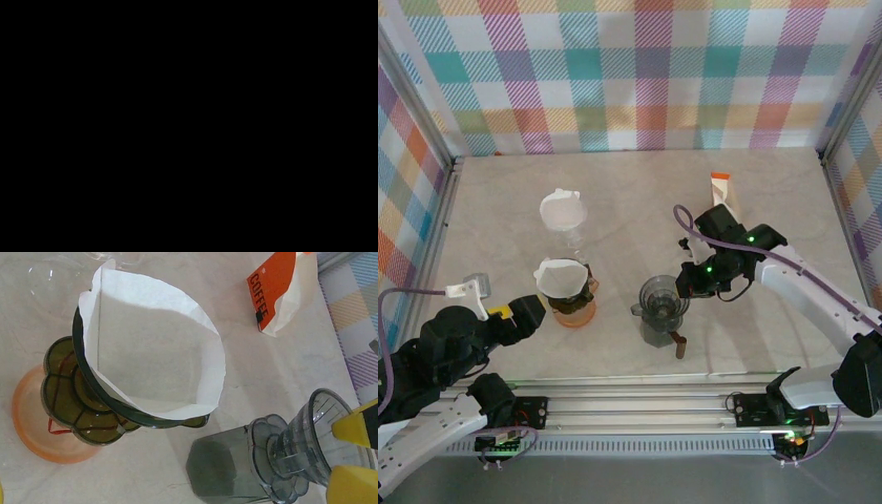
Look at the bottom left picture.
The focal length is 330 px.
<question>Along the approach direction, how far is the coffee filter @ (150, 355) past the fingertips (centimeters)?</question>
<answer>15.5 cm</answer>
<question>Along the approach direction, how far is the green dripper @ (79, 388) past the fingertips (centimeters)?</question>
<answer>14.9 cm</answer>
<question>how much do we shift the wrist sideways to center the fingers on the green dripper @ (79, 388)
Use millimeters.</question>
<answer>64 mm left</answer>
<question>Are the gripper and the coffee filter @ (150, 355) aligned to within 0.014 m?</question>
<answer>nope</answer>
